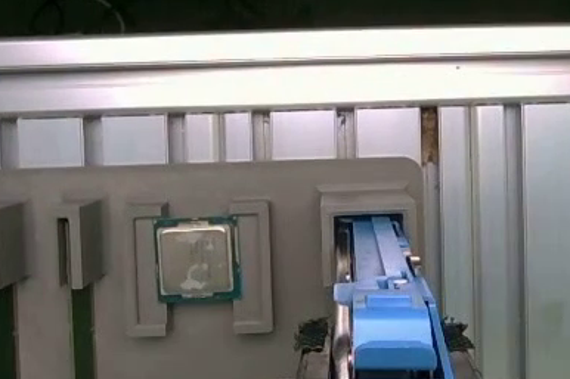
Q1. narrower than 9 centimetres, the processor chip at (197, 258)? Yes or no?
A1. yes

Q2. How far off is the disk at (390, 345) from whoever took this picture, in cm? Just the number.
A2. 12.4

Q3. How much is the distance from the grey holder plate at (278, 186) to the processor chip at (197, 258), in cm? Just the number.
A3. 4.7

